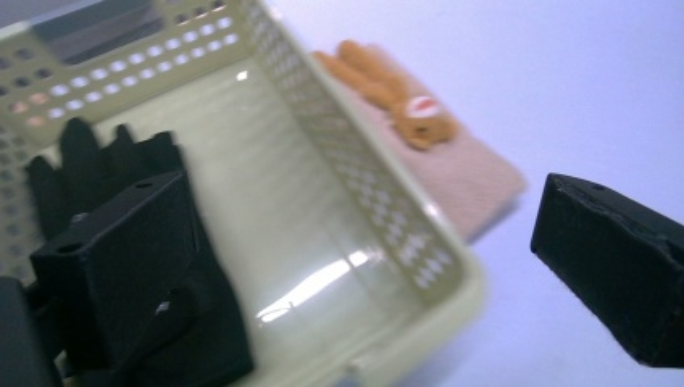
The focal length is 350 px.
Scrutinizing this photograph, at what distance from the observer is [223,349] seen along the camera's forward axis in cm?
19.3

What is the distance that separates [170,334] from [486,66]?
314mm

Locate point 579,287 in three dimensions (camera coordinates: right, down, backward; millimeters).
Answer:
(49, 19, -71)

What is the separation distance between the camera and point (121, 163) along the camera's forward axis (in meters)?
0.250

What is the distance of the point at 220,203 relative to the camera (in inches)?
9.78

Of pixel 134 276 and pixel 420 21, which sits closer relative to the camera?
pixel 134 276

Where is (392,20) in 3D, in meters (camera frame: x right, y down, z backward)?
(0.049, -0.169, -0.339)

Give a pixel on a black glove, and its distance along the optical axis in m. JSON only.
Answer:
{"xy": [97, 170], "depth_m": 0.250}

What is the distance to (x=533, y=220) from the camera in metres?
0.239

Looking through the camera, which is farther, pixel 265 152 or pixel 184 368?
pixel 265 152

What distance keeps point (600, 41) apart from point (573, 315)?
256 millimetres

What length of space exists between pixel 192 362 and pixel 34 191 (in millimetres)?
171

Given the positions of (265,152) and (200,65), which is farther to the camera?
(200,65)

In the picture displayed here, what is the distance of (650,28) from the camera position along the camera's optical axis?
32.0cm

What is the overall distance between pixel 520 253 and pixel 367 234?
0.101 meters

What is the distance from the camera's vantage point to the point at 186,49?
28.8 centimetres

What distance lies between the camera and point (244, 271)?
226 millimetres

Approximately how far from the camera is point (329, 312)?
21.4cm
